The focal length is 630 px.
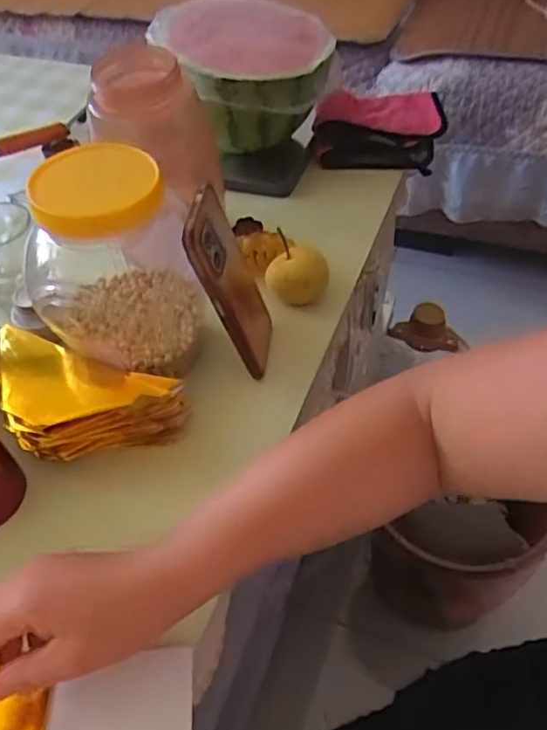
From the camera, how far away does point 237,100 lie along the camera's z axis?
2.149ft

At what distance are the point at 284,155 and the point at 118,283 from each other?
1.203 feet

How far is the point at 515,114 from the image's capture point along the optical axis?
1.083 metres

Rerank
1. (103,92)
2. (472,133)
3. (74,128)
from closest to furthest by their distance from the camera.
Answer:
(103,92)
(74,128)
(472,133)

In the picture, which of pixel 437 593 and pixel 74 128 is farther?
pixel 74 128

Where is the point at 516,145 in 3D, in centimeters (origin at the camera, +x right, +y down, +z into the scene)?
(42.8, -38.7, 110.3)

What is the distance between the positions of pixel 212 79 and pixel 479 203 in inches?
27.71

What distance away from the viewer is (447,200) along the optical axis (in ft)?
3.921

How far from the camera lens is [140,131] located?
0.557 meters

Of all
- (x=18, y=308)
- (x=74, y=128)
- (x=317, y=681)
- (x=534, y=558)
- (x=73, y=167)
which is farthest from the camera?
(x=317, y=681)

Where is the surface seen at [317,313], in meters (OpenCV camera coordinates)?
(0.043, -0.052, 0.621)

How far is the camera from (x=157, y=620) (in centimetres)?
36.4

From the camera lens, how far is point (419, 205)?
122.3cm

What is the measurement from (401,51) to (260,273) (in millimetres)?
784

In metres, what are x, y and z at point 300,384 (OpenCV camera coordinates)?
(0.025, 0.018, 0.573)

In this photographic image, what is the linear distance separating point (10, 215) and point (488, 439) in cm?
49.7

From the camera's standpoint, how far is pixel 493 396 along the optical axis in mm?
361

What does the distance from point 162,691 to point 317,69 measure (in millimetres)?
605

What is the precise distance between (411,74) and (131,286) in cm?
82.8

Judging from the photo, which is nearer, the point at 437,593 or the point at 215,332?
the point at 215,332

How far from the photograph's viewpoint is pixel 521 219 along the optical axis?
3.985ft

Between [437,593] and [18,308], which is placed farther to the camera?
[437,593]

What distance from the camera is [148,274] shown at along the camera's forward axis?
58.4 cm
